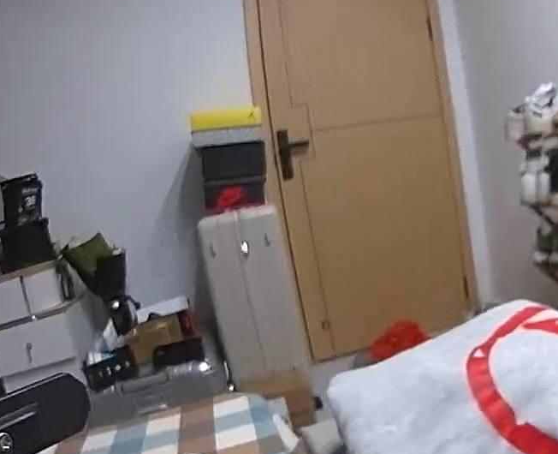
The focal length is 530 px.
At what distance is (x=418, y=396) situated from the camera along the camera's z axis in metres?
0.373

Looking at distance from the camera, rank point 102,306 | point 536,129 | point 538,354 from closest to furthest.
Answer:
point 538,354 → point 536,129 → point 102,306

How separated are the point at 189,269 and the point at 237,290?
1.686ft

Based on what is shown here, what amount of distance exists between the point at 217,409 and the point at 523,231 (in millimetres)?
1605

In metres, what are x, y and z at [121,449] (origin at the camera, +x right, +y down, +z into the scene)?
(-0.270, 0.328, 0.760)

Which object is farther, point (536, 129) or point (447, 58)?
point (447, 58)

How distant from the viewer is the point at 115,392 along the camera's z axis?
148.9 cm

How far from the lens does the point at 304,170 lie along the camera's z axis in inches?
88.42

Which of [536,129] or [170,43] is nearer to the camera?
[536,129]

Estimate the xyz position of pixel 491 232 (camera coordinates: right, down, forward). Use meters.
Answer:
(0.956, 0.015, 2.250)

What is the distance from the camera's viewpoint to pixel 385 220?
2.295m

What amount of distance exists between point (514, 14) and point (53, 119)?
1.902m

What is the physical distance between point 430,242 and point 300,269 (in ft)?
1.991

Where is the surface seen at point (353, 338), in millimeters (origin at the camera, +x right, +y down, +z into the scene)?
(330, 498, 2306)

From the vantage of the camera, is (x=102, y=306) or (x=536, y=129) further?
(x=102, y=306)

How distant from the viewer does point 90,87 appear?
2117 millimetres

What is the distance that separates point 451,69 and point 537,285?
107.2cm

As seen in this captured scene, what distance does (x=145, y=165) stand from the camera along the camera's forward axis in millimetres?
2162

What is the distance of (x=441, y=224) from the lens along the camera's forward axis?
2323mm

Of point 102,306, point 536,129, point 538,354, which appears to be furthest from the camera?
point 102,306

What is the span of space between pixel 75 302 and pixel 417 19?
186.9 cm

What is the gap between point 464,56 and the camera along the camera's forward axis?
88.62 inches

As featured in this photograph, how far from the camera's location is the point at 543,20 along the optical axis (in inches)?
63.77
